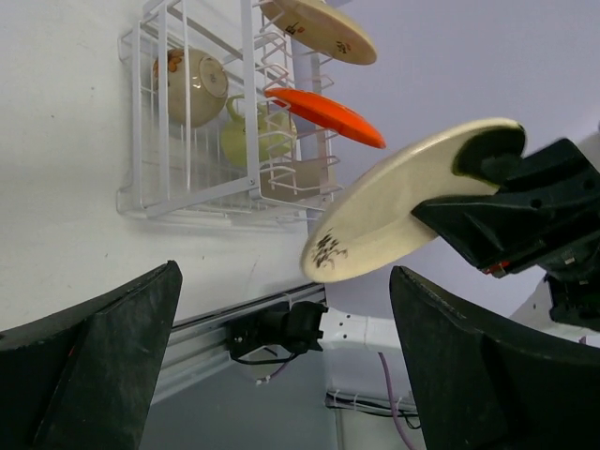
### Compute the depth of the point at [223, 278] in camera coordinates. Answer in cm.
66.8 cm.

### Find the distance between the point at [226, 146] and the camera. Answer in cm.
62.1 cm.

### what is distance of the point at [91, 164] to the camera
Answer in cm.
47.2 cm.

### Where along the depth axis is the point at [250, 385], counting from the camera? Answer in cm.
69.7 cm.

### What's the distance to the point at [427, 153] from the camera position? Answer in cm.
18.6 cm.

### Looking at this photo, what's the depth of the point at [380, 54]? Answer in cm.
89.5 cm.

